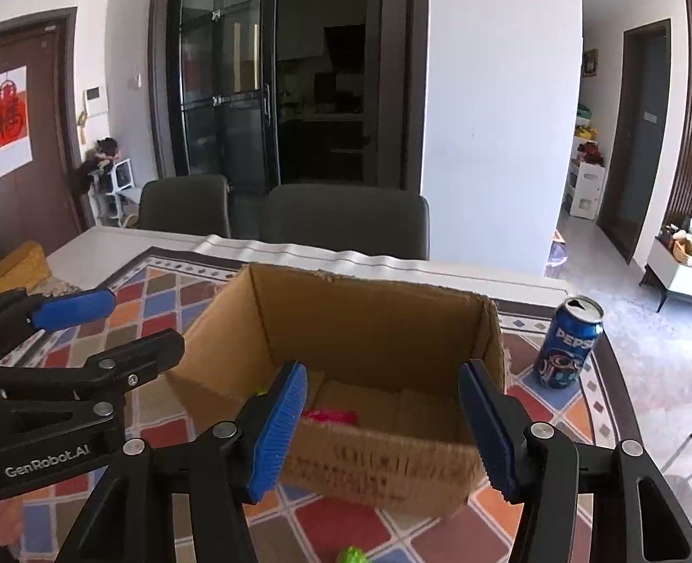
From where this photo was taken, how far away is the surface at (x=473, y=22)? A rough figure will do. Approx. 86 cm
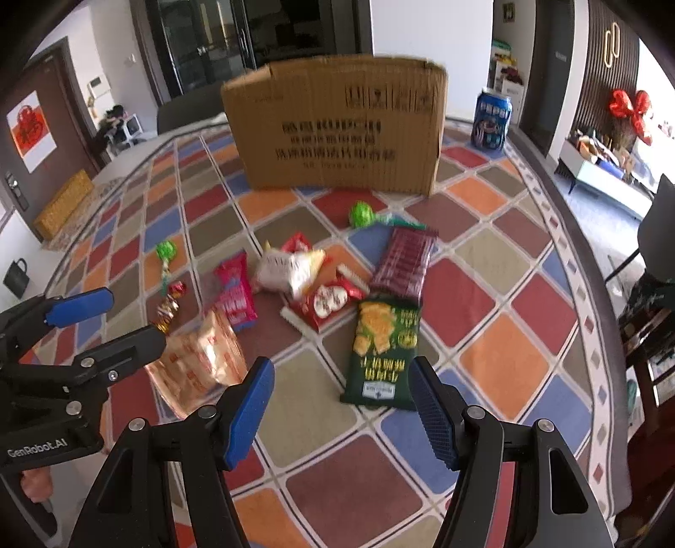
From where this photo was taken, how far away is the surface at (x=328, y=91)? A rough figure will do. Approx. 19 cm
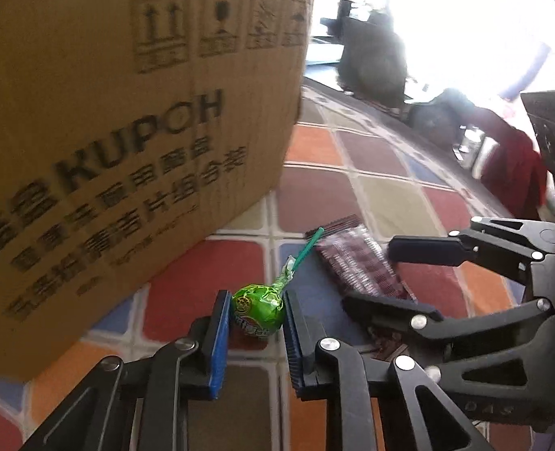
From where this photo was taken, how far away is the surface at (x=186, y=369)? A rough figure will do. Approx. 7 cm
